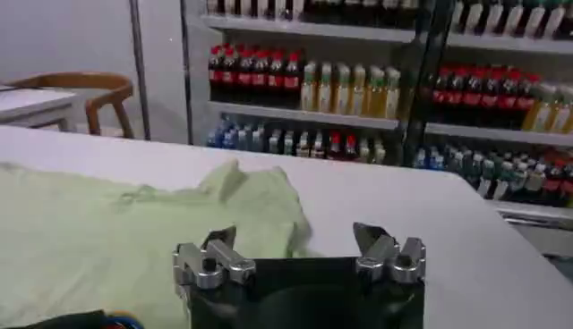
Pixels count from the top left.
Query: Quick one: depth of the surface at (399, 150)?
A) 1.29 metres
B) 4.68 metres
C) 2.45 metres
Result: A
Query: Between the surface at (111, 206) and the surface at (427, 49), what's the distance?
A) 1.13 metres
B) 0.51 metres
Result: A
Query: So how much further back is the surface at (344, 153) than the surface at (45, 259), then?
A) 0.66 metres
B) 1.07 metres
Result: B
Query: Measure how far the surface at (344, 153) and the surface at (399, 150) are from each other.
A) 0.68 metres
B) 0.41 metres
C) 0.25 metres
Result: C
